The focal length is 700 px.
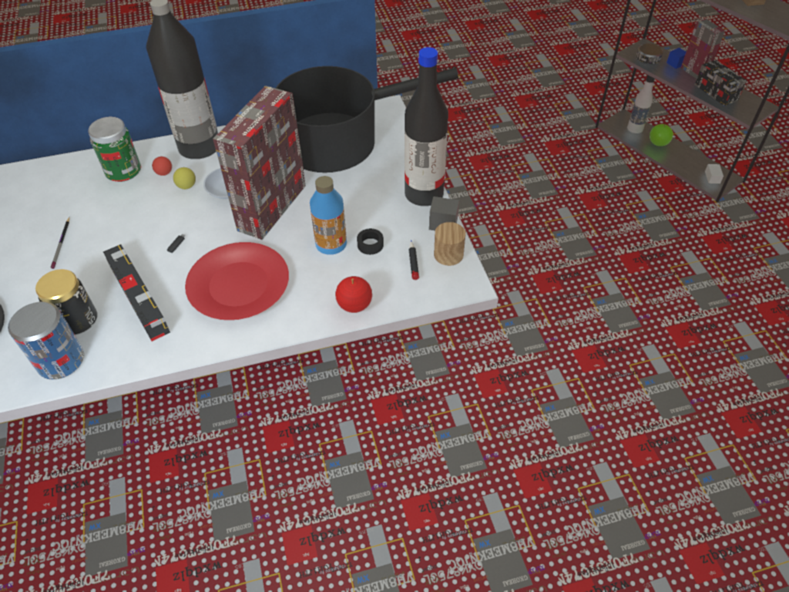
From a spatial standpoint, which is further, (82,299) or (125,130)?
(125,130)

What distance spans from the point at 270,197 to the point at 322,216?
131 mm

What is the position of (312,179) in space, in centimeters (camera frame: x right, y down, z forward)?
(-16.2, -23.1, 139.2)

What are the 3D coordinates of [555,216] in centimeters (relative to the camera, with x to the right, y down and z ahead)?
(56.3, -27.5, 245.4)

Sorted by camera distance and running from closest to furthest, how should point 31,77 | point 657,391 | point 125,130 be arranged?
1. point 125,130
2. point 31,77
3. point 657,391

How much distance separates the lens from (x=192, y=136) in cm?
139.1

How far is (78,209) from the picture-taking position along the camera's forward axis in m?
1.344

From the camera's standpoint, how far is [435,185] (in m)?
1.305

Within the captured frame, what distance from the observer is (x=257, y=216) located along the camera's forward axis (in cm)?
124.3

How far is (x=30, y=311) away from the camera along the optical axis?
41.17 inches

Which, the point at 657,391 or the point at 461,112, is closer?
the point at 657,391

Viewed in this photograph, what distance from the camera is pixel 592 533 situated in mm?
1747

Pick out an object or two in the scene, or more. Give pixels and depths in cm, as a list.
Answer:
- plate (236, 280): 122.0 cm

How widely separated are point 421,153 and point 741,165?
6.125ft

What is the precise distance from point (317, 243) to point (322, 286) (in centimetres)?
8.8

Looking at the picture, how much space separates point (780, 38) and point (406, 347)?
2.383 m

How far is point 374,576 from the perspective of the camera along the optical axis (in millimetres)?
1686

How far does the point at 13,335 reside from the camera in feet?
3.347
